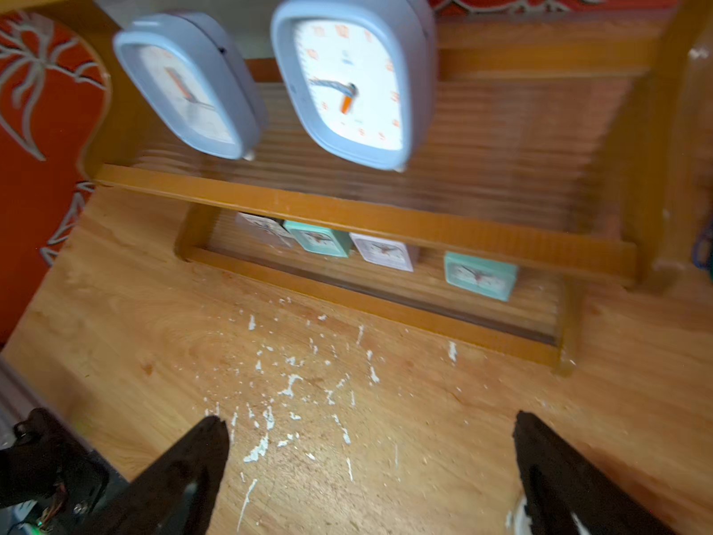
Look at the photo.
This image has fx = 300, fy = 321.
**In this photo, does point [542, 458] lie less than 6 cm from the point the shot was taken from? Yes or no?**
no

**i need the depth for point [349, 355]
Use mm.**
Maybe 349 mm.

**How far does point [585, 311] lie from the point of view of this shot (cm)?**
Maybe 28.1 cm.

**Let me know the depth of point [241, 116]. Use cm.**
The depth is 22.4 cm.

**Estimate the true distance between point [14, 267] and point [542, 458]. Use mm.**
I get 866 mm.

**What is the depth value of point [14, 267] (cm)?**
I'd estimate 59.2 cm.

